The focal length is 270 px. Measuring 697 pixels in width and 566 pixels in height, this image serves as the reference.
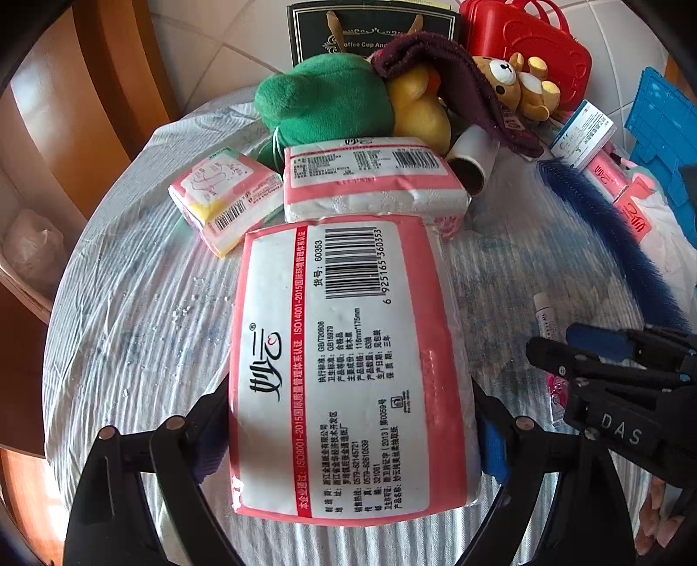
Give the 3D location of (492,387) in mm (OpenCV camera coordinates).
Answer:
(85, 55, 134)

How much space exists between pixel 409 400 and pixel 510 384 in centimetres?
9.7

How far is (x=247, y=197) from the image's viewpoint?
0.170m

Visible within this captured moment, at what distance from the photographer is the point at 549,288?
0.165 meters

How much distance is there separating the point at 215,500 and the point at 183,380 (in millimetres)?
79

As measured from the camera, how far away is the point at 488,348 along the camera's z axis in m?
0.146

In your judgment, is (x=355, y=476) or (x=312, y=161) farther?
(x=312, y=161)

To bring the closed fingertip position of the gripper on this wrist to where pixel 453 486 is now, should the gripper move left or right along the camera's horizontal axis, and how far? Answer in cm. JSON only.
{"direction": "right", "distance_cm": 3.5}

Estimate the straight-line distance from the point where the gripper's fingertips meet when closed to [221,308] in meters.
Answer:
0.096

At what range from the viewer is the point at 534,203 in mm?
212

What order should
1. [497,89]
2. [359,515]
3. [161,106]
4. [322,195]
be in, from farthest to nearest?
[161,106] > [497,89] > [322,195] > [359,515]

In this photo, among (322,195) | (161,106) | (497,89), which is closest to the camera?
(322,195)

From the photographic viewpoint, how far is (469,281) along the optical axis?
16.7 cm

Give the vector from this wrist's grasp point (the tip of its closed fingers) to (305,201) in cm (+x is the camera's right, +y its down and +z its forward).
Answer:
(-2.4, -8.7, 1.4)

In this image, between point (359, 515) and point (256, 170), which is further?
point (256, 170)

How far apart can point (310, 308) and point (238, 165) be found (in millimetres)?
151

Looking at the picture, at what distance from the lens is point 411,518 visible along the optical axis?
6.2 cm

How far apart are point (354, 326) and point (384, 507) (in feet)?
0.208

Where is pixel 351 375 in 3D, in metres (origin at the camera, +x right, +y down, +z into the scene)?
(0.001, 0.027, 0.084)

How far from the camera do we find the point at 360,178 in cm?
15.1

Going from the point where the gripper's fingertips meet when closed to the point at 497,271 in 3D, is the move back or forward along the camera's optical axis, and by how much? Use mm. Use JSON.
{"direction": "forward", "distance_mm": 40}

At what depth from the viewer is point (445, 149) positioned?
19.2 centimetres

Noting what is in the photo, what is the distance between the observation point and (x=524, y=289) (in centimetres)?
16.4

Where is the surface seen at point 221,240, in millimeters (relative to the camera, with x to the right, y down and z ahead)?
(-89, -37, 172)

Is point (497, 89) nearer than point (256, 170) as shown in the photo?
No

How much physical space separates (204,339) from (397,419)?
0.446 feet

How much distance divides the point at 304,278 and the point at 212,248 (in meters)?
0.115
